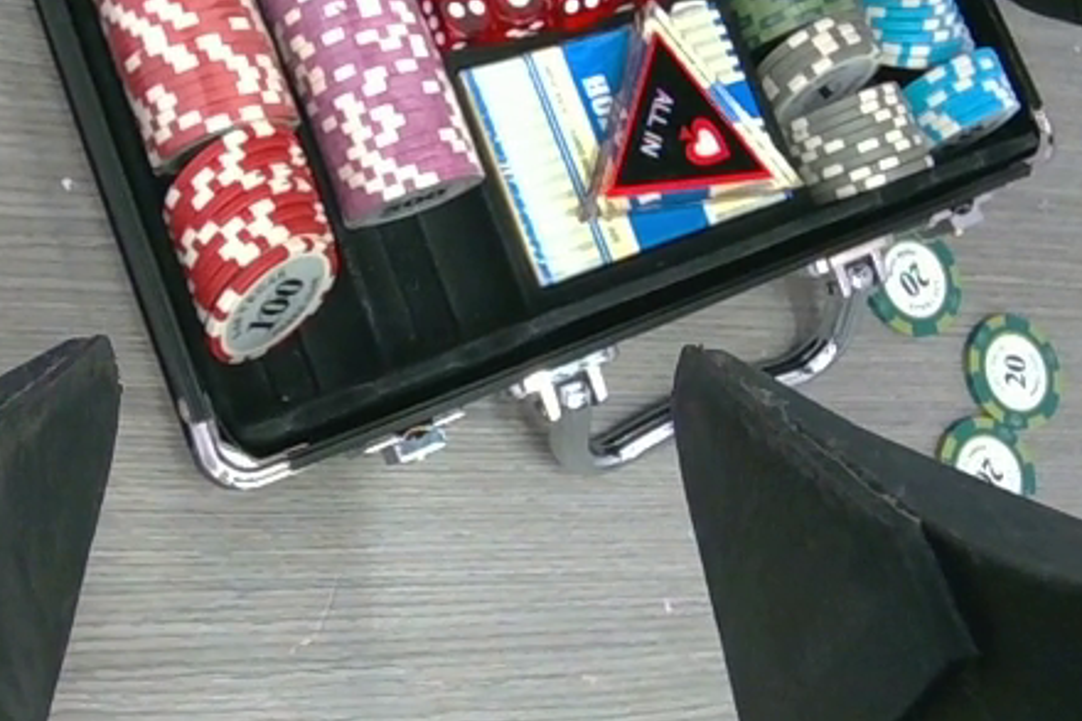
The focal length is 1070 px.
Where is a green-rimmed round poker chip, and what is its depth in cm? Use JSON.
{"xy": [1014, 367], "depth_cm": 36.6}
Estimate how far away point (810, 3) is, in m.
0.32
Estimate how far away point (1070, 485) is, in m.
0.36
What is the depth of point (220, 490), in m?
0.28
